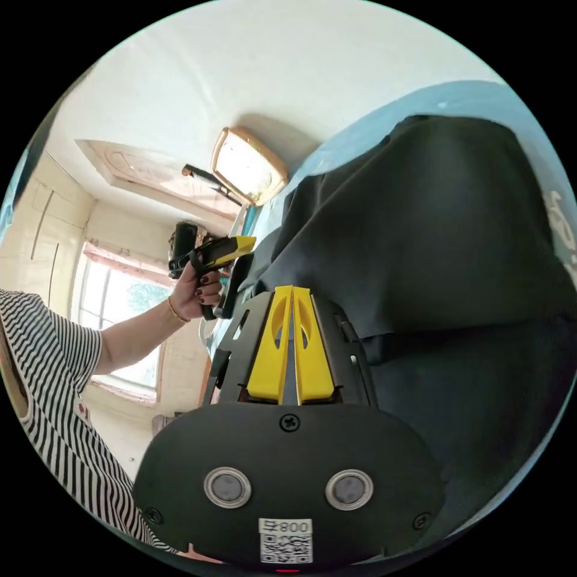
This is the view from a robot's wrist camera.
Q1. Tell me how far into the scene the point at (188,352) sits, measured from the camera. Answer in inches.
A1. Roughly 84.3 in from the viewpoint.

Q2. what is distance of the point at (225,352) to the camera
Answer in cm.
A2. I'd estimate 7.2 cm.

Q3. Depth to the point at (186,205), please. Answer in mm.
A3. Approximately 1284 mm.

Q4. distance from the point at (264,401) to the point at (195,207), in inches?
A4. Just about 69.5 in.

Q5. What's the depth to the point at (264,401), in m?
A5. Depth: 0.058 m.

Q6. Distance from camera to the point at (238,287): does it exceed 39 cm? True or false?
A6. true

